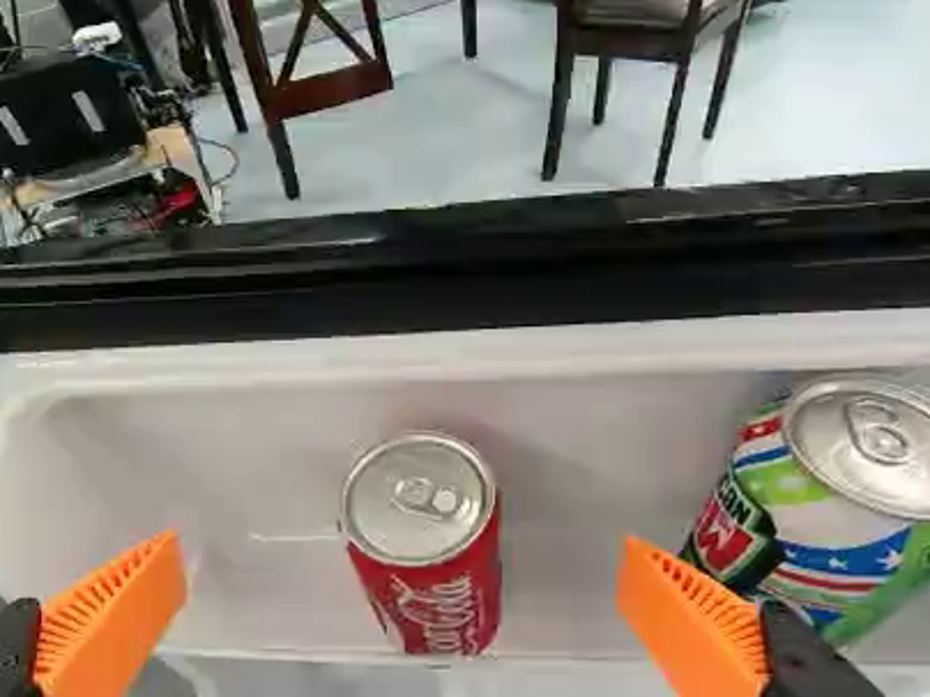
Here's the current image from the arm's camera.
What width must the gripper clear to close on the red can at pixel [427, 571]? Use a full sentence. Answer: The real width of the red can at pixel [427, 571] is roughly 4.9 centimetres.
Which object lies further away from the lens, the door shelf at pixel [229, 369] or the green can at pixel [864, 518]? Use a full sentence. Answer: Ranking the door shelf at pixel [229, 369] and the green can at pixel [864, 518] by depth, the farther comes out as the door shelf.
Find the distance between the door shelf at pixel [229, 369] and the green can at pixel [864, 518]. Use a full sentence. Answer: The distance of the door shelf at pixel [229, 369] from the green can at pixel [864, 518] is about 19.3 centimetres.
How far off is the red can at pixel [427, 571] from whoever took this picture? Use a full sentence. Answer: The red can at pixel [427, 571] is at a depth of 17.3 centimetres.
